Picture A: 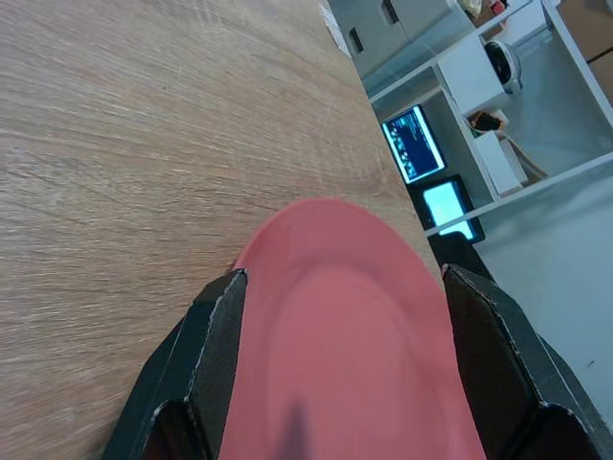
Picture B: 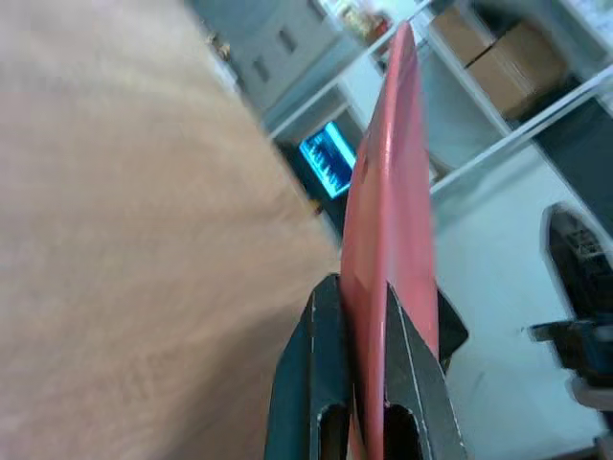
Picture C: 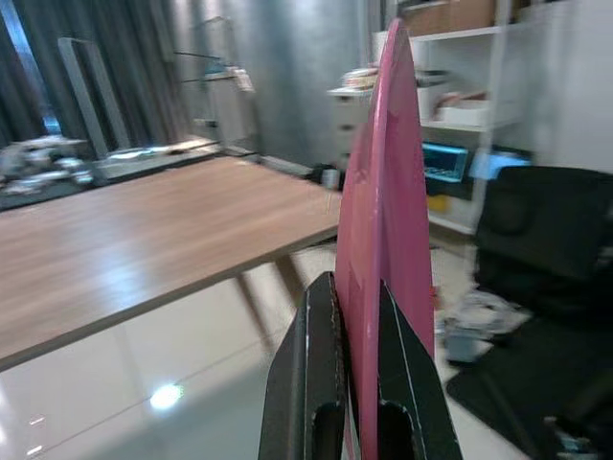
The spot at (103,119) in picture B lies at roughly 0.22 m from the camera.
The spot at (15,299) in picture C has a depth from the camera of 0.48 m.
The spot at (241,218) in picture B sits 0.26 m from the camera.
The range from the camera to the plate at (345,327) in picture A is 0.19 m.
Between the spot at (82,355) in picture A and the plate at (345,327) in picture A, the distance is 0.12 m.
